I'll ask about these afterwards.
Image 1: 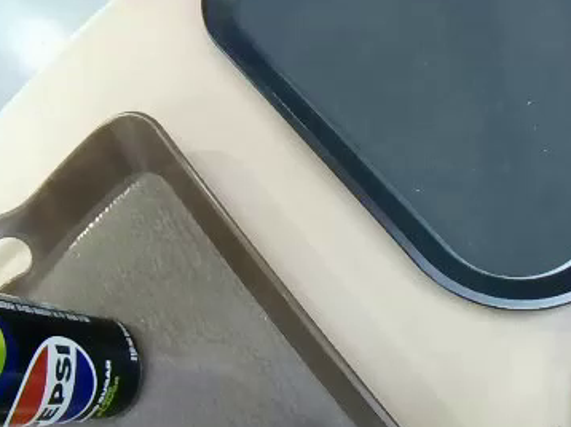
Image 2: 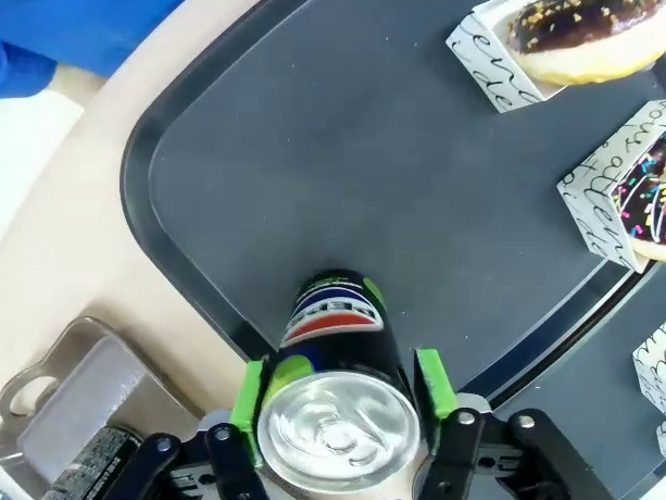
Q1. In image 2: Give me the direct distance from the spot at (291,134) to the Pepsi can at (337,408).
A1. Approximately 14.7 cm.

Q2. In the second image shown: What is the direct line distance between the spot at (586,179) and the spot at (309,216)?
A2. Best guess: 15.6 cm.

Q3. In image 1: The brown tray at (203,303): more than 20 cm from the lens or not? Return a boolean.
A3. true

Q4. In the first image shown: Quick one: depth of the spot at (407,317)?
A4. It's about 23.8 cm away.

